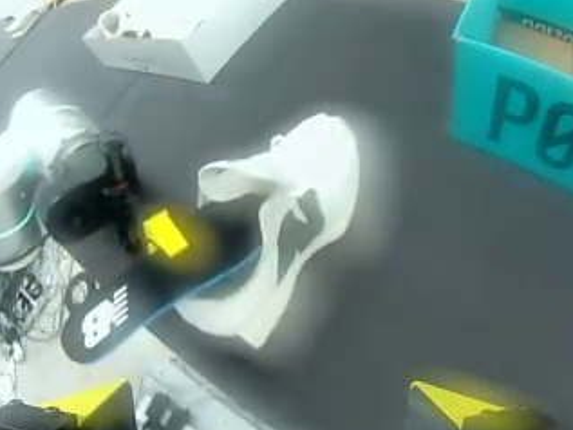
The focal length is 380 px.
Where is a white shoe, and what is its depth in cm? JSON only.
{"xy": [309, 168], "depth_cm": 38.6}
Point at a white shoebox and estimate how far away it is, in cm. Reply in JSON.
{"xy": [192, 11], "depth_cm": 56.0}
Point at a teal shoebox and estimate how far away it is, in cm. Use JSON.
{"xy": [570, 105], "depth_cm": 25.8}
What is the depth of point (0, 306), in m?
1.65
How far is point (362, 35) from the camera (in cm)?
53.8
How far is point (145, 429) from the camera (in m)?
1.06
